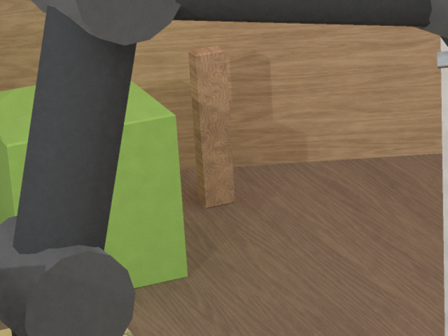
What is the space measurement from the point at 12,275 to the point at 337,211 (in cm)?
269.4

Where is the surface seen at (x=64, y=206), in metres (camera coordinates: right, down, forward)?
(-0.132, 0.032, 1.365)

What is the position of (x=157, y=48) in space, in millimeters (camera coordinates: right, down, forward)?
(-171, -309, 4250)

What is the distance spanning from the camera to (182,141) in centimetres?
434.1

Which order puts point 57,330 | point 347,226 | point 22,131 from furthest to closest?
point 347,226 > point 22,131 > point 57,330

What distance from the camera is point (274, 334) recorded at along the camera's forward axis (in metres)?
3.421

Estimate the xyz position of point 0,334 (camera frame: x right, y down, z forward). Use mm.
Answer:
(-228, 169, 1673)

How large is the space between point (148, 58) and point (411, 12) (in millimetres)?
2910

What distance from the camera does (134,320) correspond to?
3.521 meters

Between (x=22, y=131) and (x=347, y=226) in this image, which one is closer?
(x=22, y=131)

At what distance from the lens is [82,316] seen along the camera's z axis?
1.379 metres

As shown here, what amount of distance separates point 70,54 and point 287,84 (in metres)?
2.971

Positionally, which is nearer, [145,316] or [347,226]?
[145,316]

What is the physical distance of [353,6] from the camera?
1.363 meters

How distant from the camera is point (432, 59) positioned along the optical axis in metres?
4.279

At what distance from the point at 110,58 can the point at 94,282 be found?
0.189 metres

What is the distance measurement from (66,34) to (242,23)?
9.555 feet

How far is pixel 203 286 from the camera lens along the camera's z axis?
12.024ft

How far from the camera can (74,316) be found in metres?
1.375

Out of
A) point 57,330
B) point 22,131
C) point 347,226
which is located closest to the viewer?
point 57,330

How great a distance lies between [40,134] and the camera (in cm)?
136.3

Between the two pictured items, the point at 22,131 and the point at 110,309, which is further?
the point at 22,131

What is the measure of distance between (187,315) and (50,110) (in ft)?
7.244
